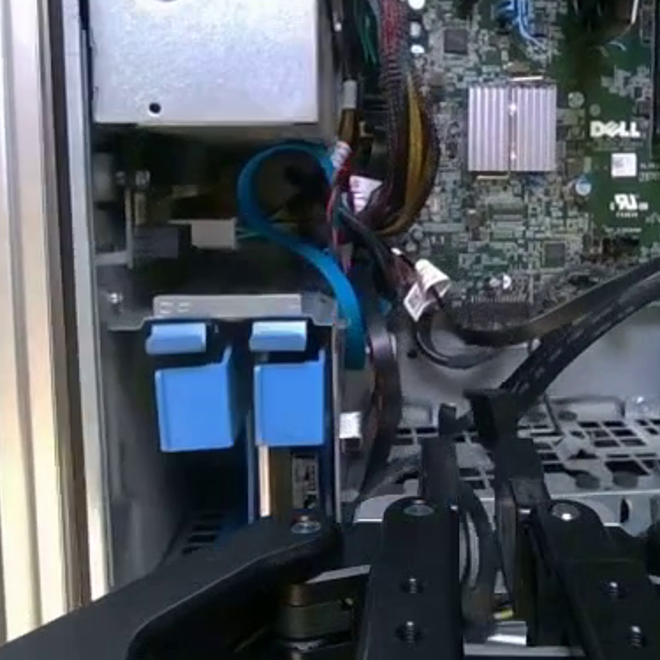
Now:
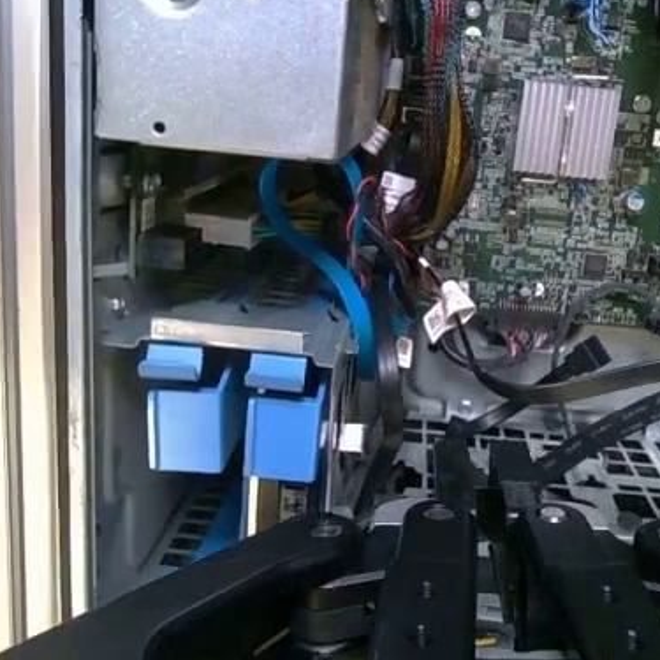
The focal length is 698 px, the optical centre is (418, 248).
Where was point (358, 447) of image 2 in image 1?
[356, 433]
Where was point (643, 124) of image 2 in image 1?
[579, 117]
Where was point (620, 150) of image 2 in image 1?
[562, 143]
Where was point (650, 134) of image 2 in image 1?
[587, 126]
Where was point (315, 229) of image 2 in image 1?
[294, 230]
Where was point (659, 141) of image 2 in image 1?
[596, 132]
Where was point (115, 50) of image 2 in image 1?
[110, 41]
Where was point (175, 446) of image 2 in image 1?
[184, 423]
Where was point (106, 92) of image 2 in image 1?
[104, 79]
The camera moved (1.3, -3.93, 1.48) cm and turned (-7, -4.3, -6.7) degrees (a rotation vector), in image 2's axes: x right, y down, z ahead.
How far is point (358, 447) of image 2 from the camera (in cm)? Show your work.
Match in image 1: (356, 433)
Lens distortion: small
Corrected for the turn = (356, 433) rotated by (7, 4.3, 6.7) degrees = (394, 338)
Shift in y = 338 - 447 = -109 px
Pixels from centre = 338 - 248 = 90 px
Depth = (focal length × move down - pixels from centre × move ahead) / shift = (698 × (-3.93) - 90 × 1.48) / (-109) = (-2743.14 - 133.2) / (-109) = -2876.34 / (-109) = 26.4 cm
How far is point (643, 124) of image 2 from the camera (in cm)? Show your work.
Match in image 1: (579, 117)
Lens distortion: small
Corrected for the turn = (579, 117) rotated by (7, 4.3, 6.7) degrees = (661, 47)
Shift in y = 47 - 124 = -77 px
Pixels from centre = 47 - 248 = -201 px
Depth = (focal length × move down - pixels from centre × move ahead) / shift = (698 × (-3.93) - (-201) × 1.48) / (-77) = (-2743.14 - (-297.48)) / (-77) = -2445.66 / (-77) = 31.8 cm
